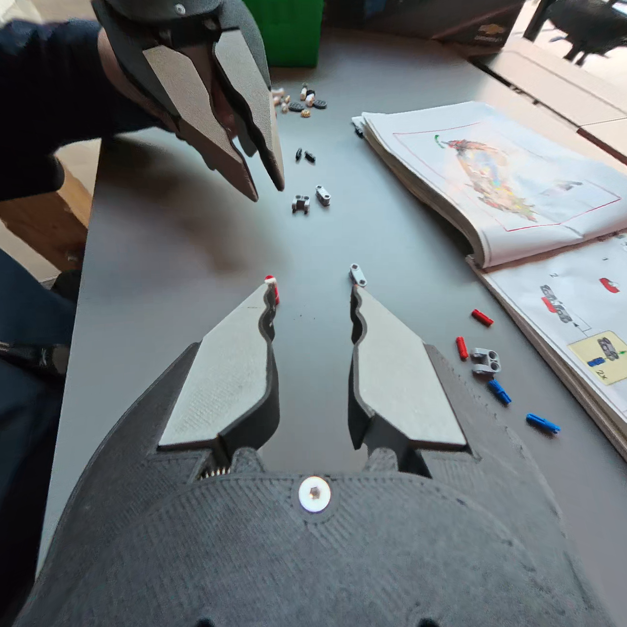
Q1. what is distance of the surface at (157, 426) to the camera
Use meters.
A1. Looks like 0.066 meters.

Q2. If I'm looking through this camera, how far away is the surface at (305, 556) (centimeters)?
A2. 4.2 centimeters, roughly.

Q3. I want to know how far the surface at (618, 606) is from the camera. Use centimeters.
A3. Approximately 12.2 centimeters.

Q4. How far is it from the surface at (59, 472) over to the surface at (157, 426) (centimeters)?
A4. Approximately 14.2 centimeters.

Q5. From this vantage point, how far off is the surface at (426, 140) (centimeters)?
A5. I'd estimate 31.1 centimeters.

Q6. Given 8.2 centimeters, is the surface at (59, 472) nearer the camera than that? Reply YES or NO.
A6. NO

